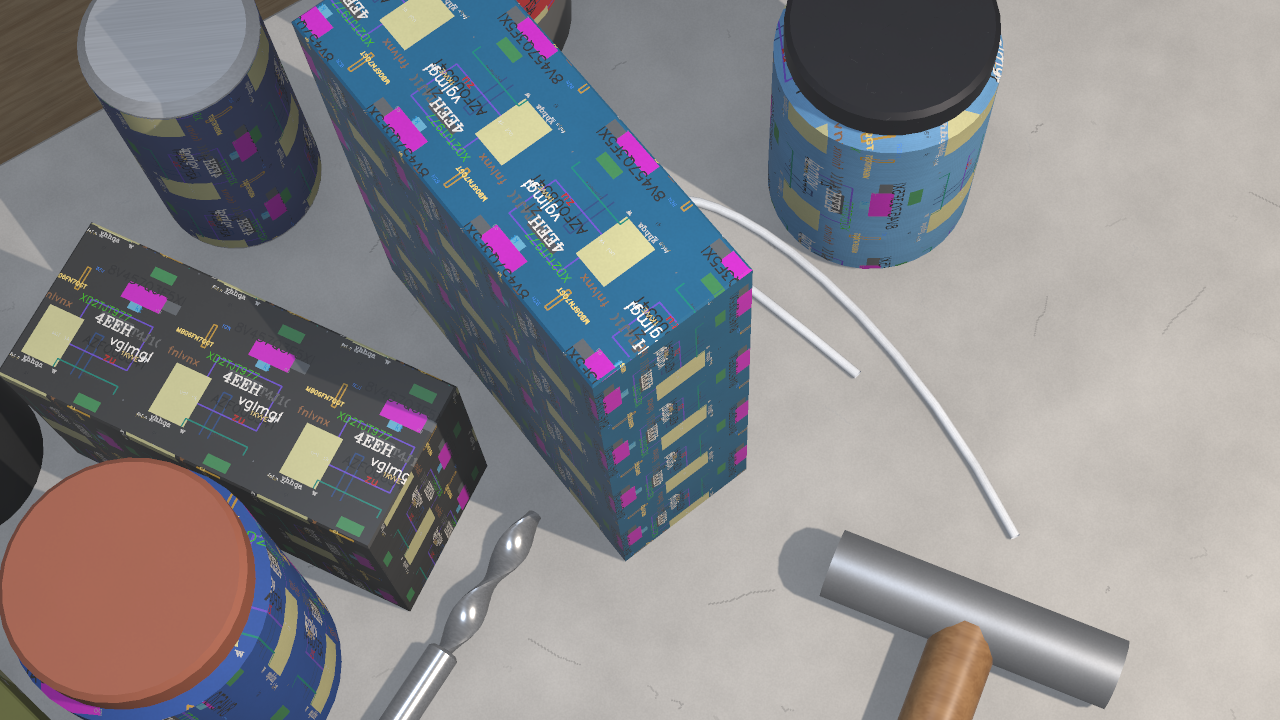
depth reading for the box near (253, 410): 67.3 centimetres.
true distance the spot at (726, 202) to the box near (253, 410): 22.4 centimetres.
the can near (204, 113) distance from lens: 69.0 centimetres.
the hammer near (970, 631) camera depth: 70.4 centimetres.
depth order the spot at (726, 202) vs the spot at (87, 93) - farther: The spot at (87, 93).
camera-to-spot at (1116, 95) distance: 80.5 centimetres.
